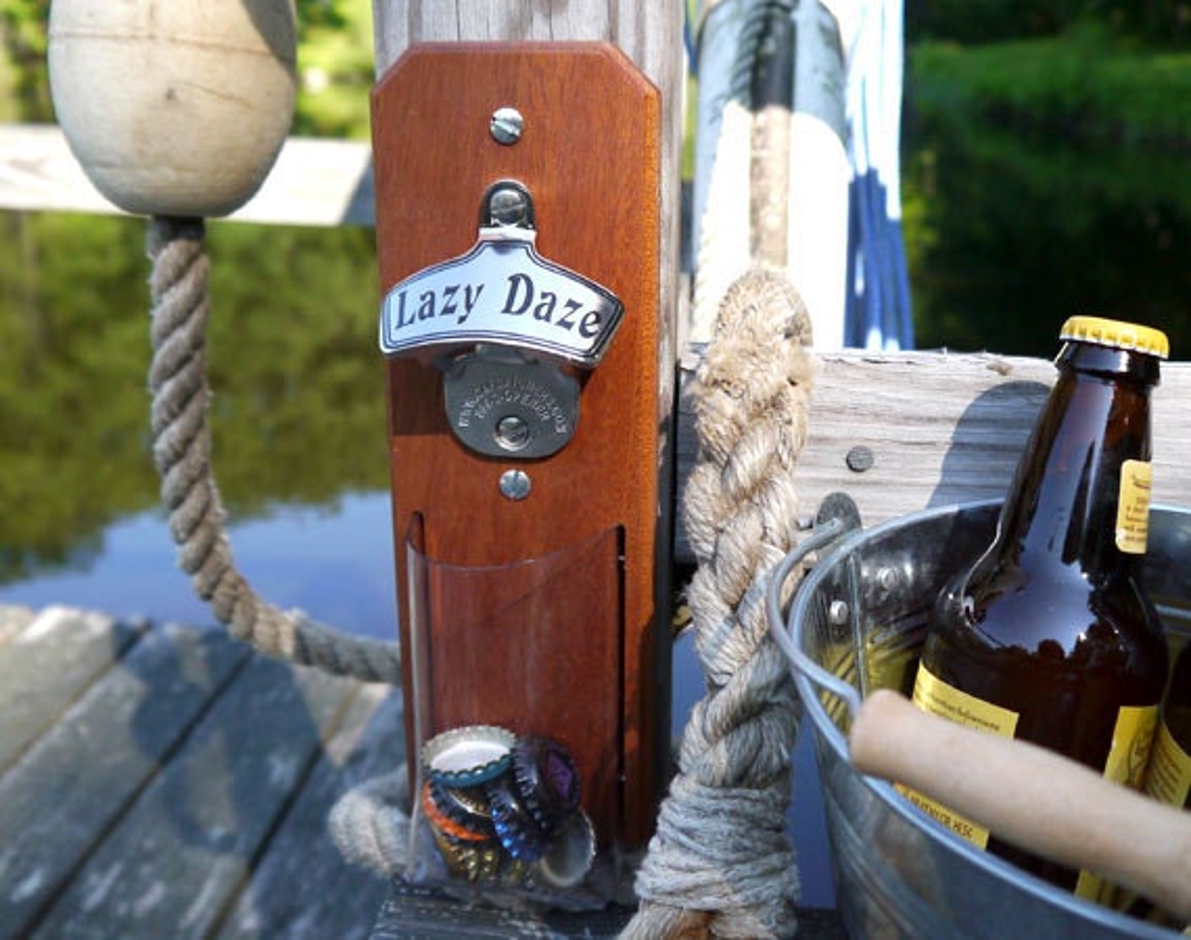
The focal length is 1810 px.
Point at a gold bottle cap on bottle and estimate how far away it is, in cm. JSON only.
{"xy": [1116, 335], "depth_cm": 53.1}
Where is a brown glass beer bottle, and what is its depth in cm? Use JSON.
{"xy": [1062, 585], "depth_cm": 55.5}
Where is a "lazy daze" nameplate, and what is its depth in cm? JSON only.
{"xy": [502, 303], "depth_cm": 53.9}
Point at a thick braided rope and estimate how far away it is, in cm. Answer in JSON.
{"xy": [199, 477], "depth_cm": 75.8}
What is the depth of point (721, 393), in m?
0.548
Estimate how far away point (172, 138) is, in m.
0.629
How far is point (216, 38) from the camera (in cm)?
62.1
